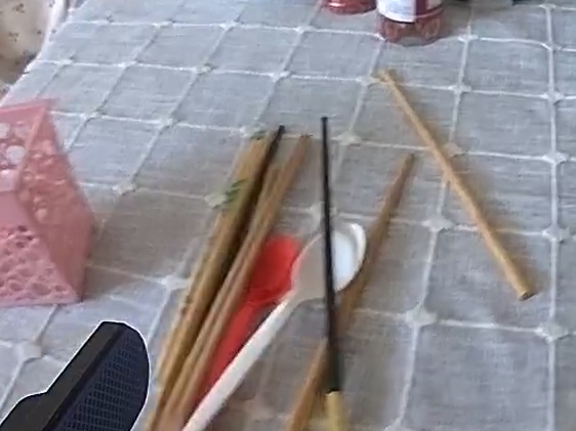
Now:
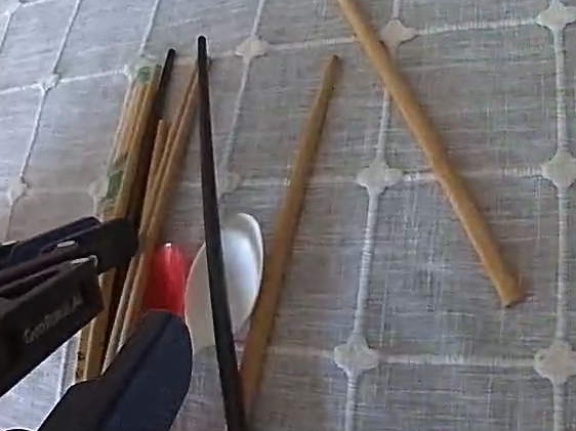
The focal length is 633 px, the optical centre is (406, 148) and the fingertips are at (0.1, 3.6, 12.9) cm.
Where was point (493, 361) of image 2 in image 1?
[511, 327]
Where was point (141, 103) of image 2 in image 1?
[258, 153]
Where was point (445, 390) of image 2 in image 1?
[480, 341]
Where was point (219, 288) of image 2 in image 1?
[331, 262]
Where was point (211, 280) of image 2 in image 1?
[325, 257]
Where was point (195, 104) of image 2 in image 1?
[304, 161]
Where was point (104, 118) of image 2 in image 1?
[217, 155]
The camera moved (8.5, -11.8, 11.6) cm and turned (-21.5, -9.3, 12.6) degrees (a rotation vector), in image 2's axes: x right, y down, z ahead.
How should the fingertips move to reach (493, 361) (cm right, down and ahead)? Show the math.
In image 1: (511, 327)
Lens distortion: small
Corrected for the turn = (511, 327) rotated by (21.5, 9.3, -12.6) degrees = (628, 49)
Shift in y = 49 - 361 = -312 px
Pixels from centre = 49 - 148 = -99 px
Depth = (focal length * move down - pixels from centre * move ahead) / shift = (633 * (-11.8) - (-99) * 11.6) / (-312) = (-7469.4 - (-1148.4)) / (-312) = -6321 / (-312) = 20.3 cm
Right of the camera ~ 2.9 cm
Down from the camera ~ 7.2 cm
From the fingertips = (right, down, depth) - fingertips = (2.9, 7.2, 20.3) - (0.1, 3.6, 12.9) = (2.8, 3.6, 7.4) cm
Would closing now pinch that exact spot? no
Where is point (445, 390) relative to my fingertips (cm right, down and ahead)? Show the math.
In image 1: (480, 341)
Lens distortion: significant, but it mostly cancels in the depth
Corrected for the turn = (480, 341) rotated by (21.5, 9.3, -12.6) degrees = (597, 69)
Shift in y = 69 - 390 = -321 px
Pixels from centre = 69 - 148 = -79 px
Depth = (focal length * move down - pixels from centre * move ahead) / shift = (633 * (-11.8) - (-79) * 11.6) / (-321) = (-7469.4 - (-916.4)) / (-321) = -6553 / (-321) = 20.4 cm
Right of the camera ~ 1.3 cm
Down from the camera ~ 8.2 cm
From the fingertips = (right, down, depth) - fingertips = (1.3, 8.2, 20.4) - (0.1, 3.6, 12.9) = (1.2, 4.6, 7.5) cm
Would closing now pinch that exact spot? no
